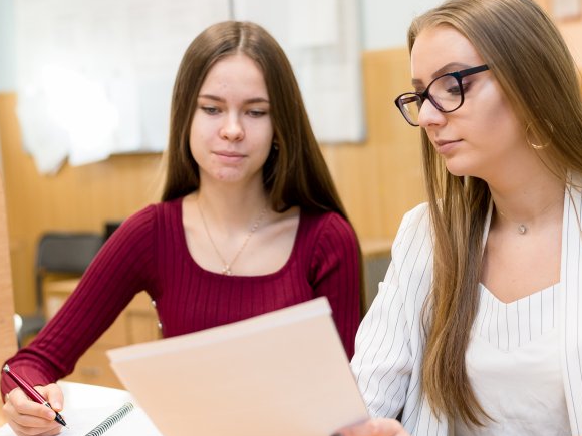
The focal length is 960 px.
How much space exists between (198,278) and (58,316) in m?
0.28

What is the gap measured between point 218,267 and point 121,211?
3.16 meters

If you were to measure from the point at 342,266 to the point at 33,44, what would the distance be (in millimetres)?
3844

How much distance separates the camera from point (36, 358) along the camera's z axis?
1721 millimetres

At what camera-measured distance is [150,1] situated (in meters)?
4.52

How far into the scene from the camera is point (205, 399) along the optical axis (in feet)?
3.10

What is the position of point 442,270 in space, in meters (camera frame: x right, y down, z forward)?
(0.22, 0.08, 1.42)

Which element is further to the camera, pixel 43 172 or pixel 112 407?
pixel 43 172

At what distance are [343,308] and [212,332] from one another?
1.02 m

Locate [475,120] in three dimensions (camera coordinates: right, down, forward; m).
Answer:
(0.25, -0.13, 1.32)

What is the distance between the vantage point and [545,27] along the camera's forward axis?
1.34 meters

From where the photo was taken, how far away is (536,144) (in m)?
1.35

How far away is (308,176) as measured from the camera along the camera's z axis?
1.97 metres

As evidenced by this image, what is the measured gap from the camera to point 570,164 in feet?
4.43

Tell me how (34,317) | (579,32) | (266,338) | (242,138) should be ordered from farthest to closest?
(579,32) > (34,317) > (242,138) > (266,338)

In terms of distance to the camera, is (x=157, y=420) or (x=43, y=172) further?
(x=43, y=172)

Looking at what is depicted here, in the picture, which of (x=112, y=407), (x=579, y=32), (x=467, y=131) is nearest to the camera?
(x=467, y=131)

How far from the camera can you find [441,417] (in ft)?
4.50

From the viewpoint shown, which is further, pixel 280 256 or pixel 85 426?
pixel 280 256

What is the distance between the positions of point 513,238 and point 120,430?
25.7 inches

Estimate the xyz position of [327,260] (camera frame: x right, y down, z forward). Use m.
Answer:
(0.07, 0.08, 1.90)

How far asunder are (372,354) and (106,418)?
424mm

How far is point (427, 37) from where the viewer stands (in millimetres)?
1362
